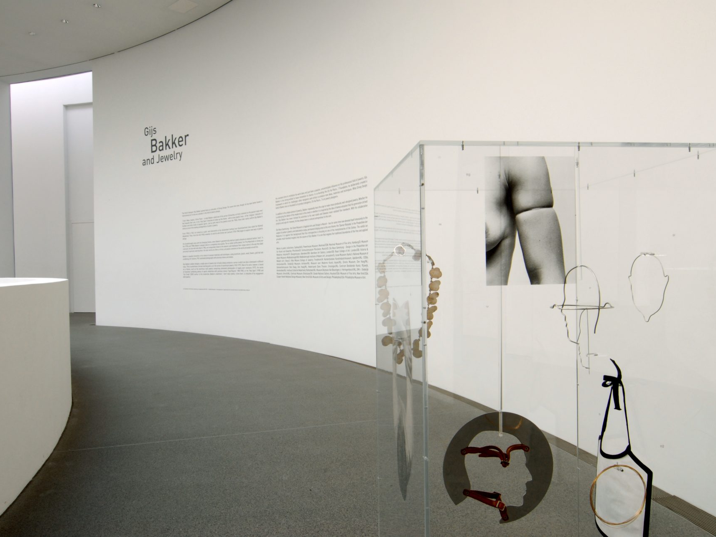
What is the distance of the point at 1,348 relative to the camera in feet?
7.17

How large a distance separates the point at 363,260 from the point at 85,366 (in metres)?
3.16

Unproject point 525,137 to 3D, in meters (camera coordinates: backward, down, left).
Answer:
(-3.38, -0.84, -1.08)

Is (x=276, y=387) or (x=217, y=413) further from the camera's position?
(x=276, y=387)

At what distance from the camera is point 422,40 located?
456 centimetres

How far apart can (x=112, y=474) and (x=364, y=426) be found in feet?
4.88

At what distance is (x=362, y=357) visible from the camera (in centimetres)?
551

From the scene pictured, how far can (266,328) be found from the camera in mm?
6972

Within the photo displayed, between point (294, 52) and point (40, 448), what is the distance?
204 inches

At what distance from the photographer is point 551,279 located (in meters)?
1.55

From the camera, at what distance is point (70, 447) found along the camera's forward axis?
10.1 ft

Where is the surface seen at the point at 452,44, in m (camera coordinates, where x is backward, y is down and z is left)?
(-4.19, -1.80, -0.75)

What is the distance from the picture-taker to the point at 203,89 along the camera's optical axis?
786cm

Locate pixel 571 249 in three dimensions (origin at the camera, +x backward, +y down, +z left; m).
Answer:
(-1.55, -0.06, -0.63)

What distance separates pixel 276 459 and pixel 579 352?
186 cm

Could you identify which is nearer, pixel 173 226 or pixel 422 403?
pixel 422 403

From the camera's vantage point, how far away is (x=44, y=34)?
28.7 feet

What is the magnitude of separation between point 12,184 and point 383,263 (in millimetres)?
12311

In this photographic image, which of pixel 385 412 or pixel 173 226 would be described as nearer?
pixel 385 412

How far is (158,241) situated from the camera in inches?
342

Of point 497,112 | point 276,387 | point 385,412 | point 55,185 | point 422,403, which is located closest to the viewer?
point 422,403

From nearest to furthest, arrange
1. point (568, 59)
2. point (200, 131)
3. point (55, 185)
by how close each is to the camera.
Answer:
point (568, 59), point (200, 131), point (55, 185)

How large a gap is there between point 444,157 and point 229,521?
5.56 feet
